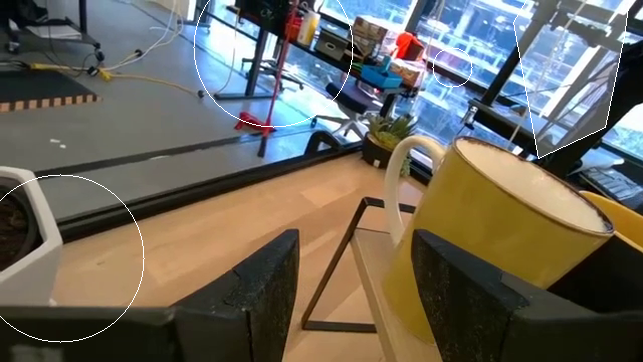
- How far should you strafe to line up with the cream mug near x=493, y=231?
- right by 72 millimetres
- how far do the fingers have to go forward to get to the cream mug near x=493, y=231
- 43 millimetres
